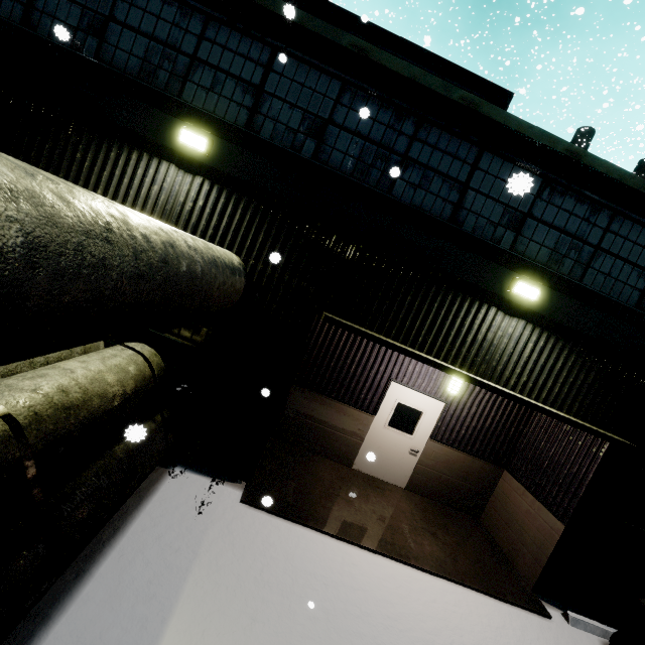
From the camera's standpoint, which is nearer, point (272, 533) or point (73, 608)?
point (73, 608)

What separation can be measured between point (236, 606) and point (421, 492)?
578 cm

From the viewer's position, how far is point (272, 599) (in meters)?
4.14

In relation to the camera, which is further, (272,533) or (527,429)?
(527,429)

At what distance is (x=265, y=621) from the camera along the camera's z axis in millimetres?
3857

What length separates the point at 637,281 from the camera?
5.97 meters

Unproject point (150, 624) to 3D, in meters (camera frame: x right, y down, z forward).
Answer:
(-1.79, 3.14, 3.36)

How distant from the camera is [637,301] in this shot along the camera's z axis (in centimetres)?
601

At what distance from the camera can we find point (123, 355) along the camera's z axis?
4.78 meters

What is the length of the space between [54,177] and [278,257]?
2.42 metres

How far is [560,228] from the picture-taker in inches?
229

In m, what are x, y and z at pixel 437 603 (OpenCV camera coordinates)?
(1.87, 4.55, 5.22)

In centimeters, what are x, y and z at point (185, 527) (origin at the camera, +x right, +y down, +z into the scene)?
(-196, 295, 464)

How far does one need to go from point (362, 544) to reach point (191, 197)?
6722 mm

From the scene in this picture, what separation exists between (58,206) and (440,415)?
27.2 feet

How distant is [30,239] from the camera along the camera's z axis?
51.2 inches

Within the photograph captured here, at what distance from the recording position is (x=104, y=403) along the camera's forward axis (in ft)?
12.9

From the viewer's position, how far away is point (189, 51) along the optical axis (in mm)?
5344

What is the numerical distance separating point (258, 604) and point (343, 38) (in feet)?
26.8

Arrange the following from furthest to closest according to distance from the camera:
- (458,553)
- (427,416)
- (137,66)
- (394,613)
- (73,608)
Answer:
(427,416) → (458,553) → (137,66) → (394,613) → (73,608)

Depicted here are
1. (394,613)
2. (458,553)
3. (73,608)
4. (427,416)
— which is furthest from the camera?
(427,416)

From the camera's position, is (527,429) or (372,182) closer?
(372,182)

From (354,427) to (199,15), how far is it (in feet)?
28.3
